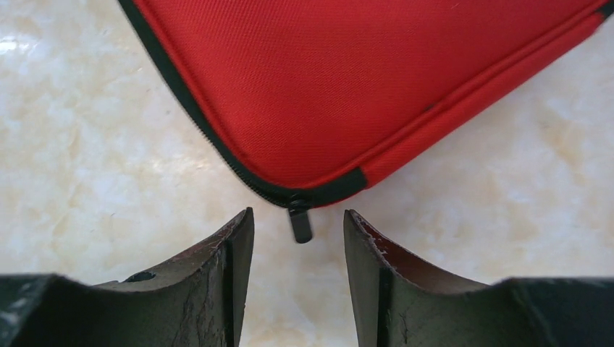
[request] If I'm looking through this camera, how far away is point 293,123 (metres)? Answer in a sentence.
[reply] The range from the camera to point 293,123 is 0.149 metres.
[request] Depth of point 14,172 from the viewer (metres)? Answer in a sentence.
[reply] In this image, the depth of point 14,172 is roughly 0.228 metres.
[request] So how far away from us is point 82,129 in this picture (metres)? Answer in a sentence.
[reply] The camera is separated from point 82,129 by 0.233 metres.
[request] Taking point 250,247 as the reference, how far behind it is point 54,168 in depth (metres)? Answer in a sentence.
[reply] The distance from the camera to point 54,168 minus the distance to point 250,247 comes out to 0.091 metres.
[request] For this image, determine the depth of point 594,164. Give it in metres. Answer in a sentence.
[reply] The z-distance from the camera to point 594,164 is 0.258 metres.
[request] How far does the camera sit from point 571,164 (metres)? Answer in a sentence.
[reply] In this image, the depth of point 571,164 is roughly 0.257 metres.
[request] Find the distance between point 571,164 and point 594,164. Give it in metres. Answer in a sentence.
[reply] The distance from point 571,164 to point 594,164 is 0.020 metres.
